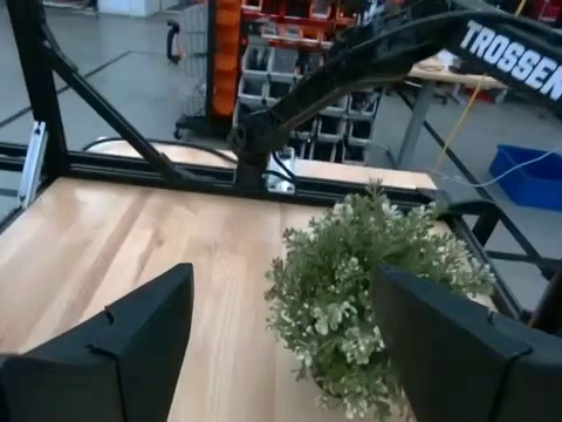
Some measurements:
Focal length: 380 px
Query: Should the TCP slide left or right to align with the bushy potted plant?
Result: right
Query: Tool tip moves 120 mm along its heading. Still short of the bushy potted plant afterwards?
Result: Yes.
